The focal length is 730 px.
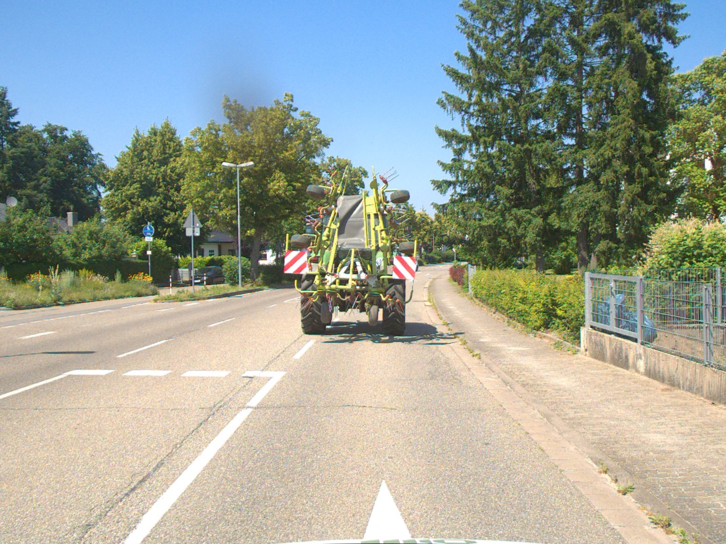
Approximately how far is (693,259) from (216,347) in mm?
8627

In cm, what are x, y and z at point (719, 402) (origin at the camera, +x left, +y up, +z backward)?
(-383, -134, -780)

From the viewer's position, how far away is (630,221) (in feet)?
113

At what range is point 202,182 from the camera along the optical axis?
140 ft

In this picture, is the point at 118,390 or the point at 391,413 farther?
the point at 118,390

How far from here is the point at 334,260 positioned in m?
14.4

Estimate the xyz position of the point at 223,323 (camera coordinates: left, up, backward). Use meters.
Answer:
(3.65, -1.29, -19.19)

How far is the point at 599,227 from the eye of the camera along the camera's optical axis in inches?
1389

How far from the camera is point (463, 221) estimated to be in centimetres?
3652

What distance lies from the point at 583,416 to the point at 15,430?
5494 mm

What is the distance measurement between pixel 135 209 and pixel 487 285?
3972cm

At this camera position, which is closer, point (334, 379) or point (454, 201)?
point (334, 379)

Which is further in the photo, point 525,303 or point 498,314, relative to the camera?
point 498,314

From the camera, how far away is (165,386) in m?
9.43

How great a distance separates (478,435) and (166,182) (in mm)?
55019

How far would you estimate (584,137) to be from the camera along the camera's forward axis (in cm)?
3640

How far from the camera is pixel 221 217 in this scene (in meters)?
45.7

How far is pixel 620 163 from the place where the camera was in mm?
34418

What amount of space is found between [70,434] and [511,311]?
14070 millimetres

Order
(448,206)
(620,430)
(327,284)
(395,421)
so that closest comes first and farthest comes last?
(620,430), (395,421), (327,284), (448,206)

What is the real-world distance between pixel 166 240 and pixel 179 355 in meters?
47.6

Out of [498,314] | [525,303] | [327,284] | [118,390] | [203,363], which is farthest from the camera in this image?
[498,314]

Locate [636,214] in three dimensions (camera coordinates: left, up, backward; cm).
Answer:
(-1265, 255, -3354)
